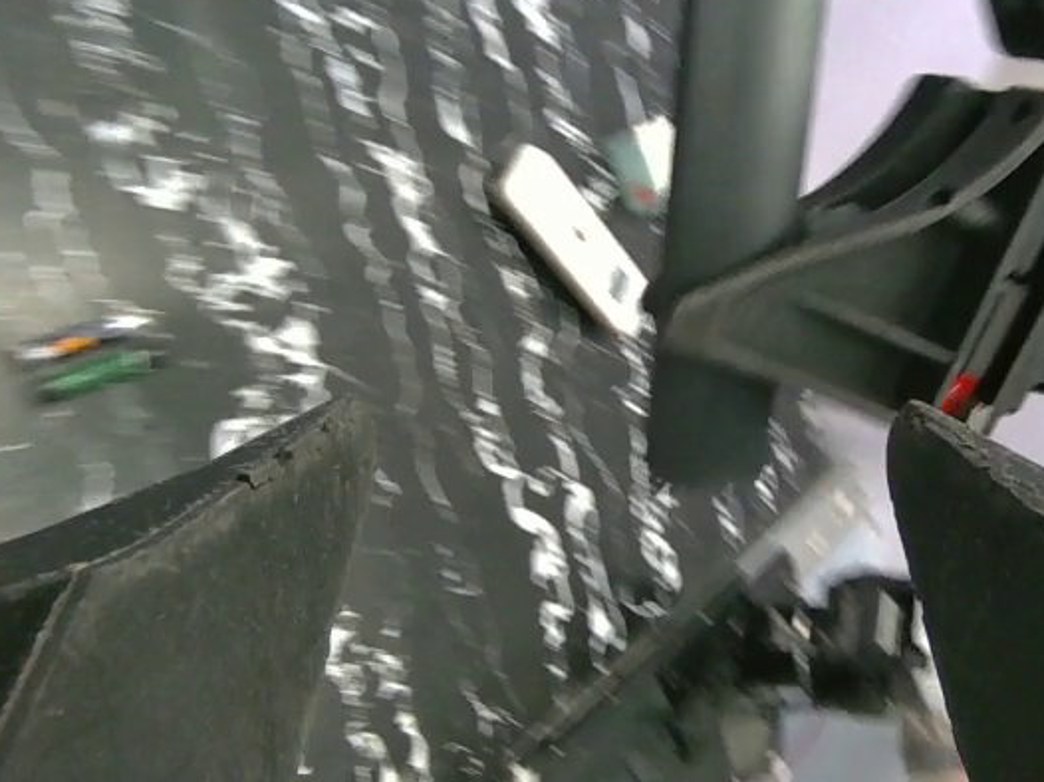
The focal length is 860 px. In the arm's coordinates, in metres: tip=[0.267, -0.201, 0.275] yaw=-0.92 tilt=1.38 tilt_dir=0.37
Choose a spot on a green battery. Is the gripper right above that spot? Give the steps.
Green battery: pixel (110, 366)
Where the gripper would land: (15, 520)
Offset right in the picture ≈ 0.016 m
Offset up in the picture ≈ 0.057 m
Picture right, in the arm's axes = (cos(yaw), sin(yaw)) = (cos(-0.92), sin(-0.92)) = (0.606, -0.796)
Picture up, in the arm's axes = (-sin(yaw), cos(yaw)) = (0.796, 0.606)
Move = offset right × picture right + offset up × picture up = 0.016 × (0.606, -0.796) + 0.057 × (0.796, 0.606) = (0.055, 0.022) m
Goal = tip + move = (0.267, -0.201) + (0.055, 0.022) = (0.322, -0.179) m
Distance to move = √(0.055² + 0.022²) = 0.059 m
Lined up (within 0.02 m)? 0.059 ≥ 0.02, so no
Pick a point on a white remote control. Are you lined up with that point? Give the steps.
White remote control: pixel (536, 195)
Where the gripper would land: (15, 520)
Offset right in the picture ≈ 0.221 m
Offset up in the picture ≈ 0.213 m
Picture right, in the arm's axes = (cos(yaw), sin(yaw)) = (cos(-0.92), sin(-0.92)) = (0.606, -0.796)
Picture up, in the arm's axes = (-sin(yaw), cos(yaw)) = (0.796, 0.606)
Move = offset right × picture right + offset up × picture up = 0.221 × (0.606, -0.796) + 0.213 × (0.796, 0.606) = (0.303, -0.047) m
Goal = tip + move = (0.267, -0.201) + (0.303, -0.047) = (0.570, -0.248) m
Distance to move = √(0.303² + (-0.047)²) = 0.307 m
Lined up (within 0.02 m)? 0.307 ≥ 0.02, so no
